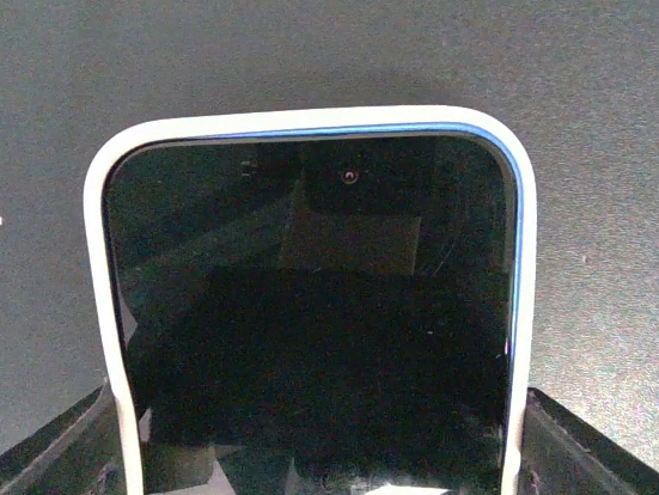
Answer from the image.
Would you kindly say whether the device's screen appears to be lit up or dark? The screen appears dark, with only reflections visible on it.
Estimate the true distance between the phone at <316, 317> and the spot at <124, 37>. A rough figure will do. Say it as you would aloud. Six centimetres.
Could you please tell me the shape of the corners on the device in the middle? Smoothly rounded
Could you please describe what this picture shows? A glossy black-screened phone with a pale rim and a blue inner edge is seen from above against a dark grey speckled surface, with dark gripper fingers at the lower left and right.
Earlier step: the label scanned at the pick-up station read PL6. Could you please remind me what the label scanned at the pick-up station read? The label scanned at the pick-up station read PL6.
